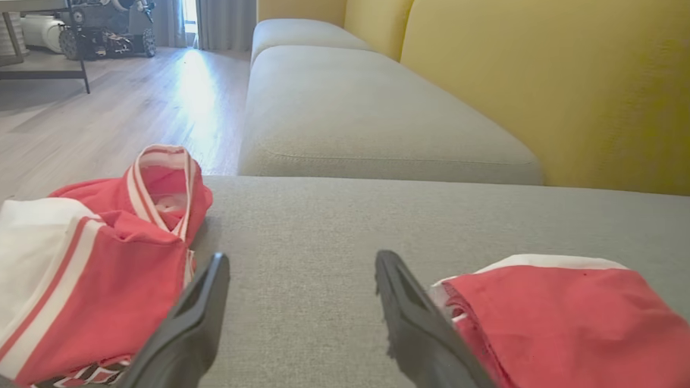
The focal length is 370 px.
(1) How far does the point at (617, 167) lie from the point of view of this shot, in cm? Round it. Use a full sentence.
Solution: From where the picture was taken, the point at (617, 167) is about 69cm away.
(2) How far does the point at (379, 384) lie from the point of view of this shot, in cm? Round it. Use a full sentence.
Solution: From where the picture was taken, the point at (379, 384) is about 21cm away.
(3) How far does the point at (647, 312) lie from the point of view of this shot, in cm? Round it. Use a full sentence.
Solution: From where the picture was taken, the point at (647, 312) is about 22cm away.
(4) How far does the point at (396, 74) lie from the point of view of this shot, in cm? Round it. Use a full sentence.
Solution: From where the picture was taken, the point at (396, 74) is about 119cm away.
